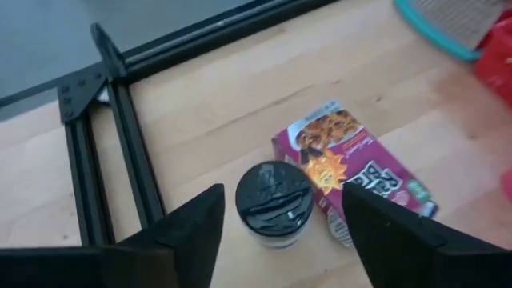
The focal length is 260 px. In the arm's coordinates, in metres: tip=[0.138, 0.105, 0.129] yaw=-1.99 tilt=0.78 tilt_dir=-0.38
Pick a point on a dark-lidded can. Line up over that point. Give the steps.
Dark-lidded can: at (273, 203)
Spot straight below the gripper: (278, 213)
Gap right in the image ≈ -0.003 m
Gap up in the image ≈ 0.006 m
Image right, in the arm's axes = (cos(yaw), sin(yaw)) = (cos(-1.99), sin(-1.99)) = (-0.407, -0.913)
Image up, in the arm's axes = (-sin(yaw), cos(yaw)) = (0.913, -0.407)
Move = gap right · image right + gap up · image up = -0.003 · (-0.407, -0.913) + 0.006 · (0.913, -0.407) = (0.007, 0.000) m
New position = tip + move = (0.138, 0.105) + (0.007, 0.000) = (0.145, 0.105) m
Length of the move = √(0.007² + 0.000²) = 0.007 m
Lined up to begin with (within 0.02 m)? 0.007 < 0.02, so yes
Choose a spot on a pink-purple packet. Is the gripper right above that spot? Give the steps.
Pink-purple packet: at (351, 173)
Spot straight below the gripper: (278, 213)
Gap right in the image ≈ 0.064 m
Gap up in the image ≈ 0.043 m
Image right, in the arm's axes = (cos(yaw), sin(yaw)) = (cos(-1.99), sin(-1.99)) = (-0.407, -0.913)
Image up, in the arm's axes = (-sin(yaw), cos(yaw)) = (0.913, -0.407)
Move = gap right · image right + gap up · image up = 0.064 · (-0.407, -0.913) + 0.043 · (0.913, -0.407) = (0.013, -0.076) m
New position = tip + move = (0.138, 0.105) + (0.013, -0.076) = (0.151, 0.029) m
Length of the move = √(0.013² + (-0.076)²) = 0.077 m
Lined up (within 0.02 m)? 0.077 ≥ 0.02, so no
